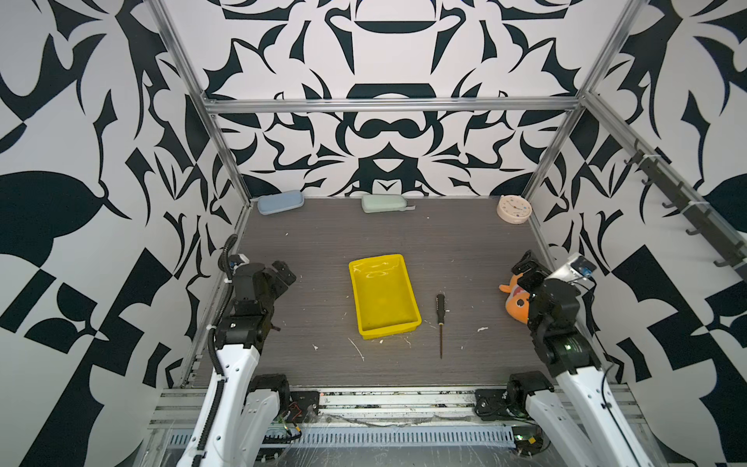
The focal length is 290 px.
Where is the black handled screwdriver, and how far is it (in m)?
(440, 301), 0.923 m
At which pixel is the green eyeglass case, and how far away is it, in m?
(370, 204), 1.171 m
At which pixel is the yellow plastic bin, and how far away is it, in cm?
(385, 303), 93.0 cm
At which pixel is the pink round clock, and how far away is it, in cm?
(513, 209), 116.5 cm
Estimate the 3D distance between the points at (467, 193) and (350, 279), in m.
0.670
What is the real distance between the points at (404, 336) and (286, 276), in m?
0.394
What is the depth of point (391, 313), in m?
0.920
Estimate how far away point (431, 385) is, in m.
0.793
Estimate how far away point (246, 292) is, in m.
0.571
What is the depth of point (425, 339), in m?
0.873
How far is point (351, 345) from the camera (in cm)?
85.9
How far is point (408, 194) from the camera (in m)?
1.274
